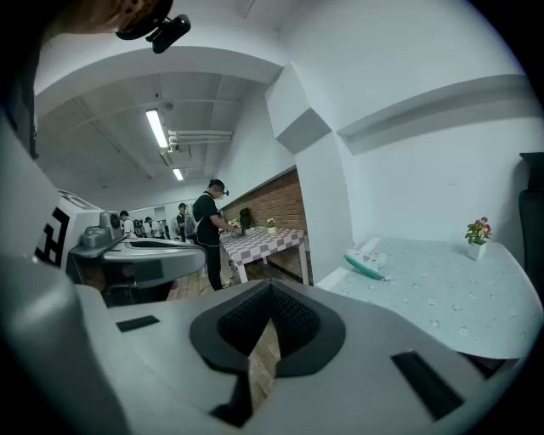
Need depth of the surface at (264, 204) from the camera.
83 in.

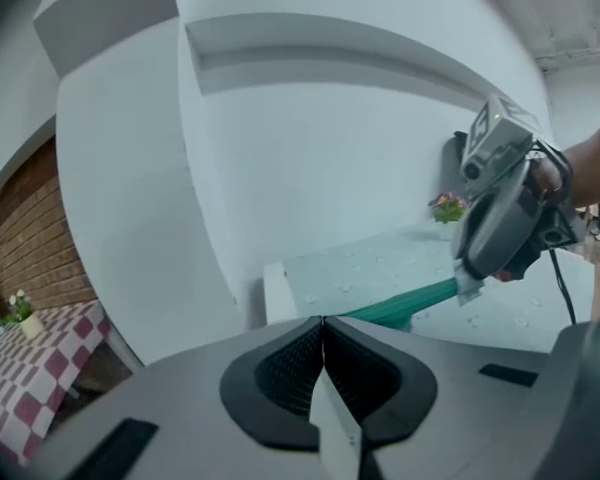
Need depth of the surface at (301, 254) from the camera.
25 in.

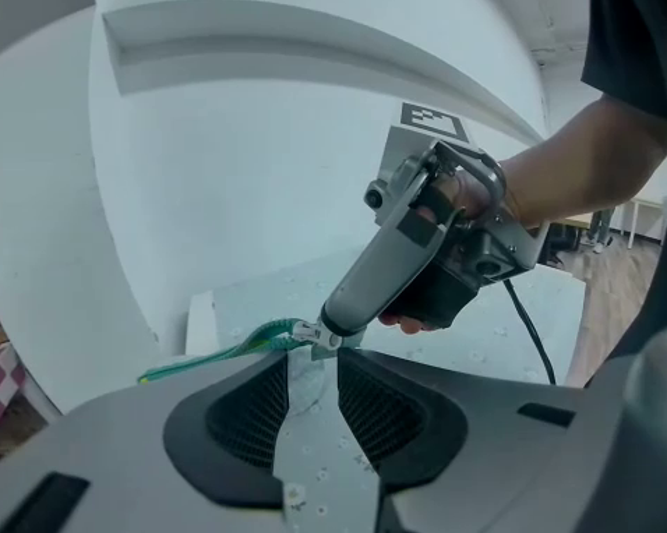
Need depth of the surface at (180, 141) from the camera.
16 in.

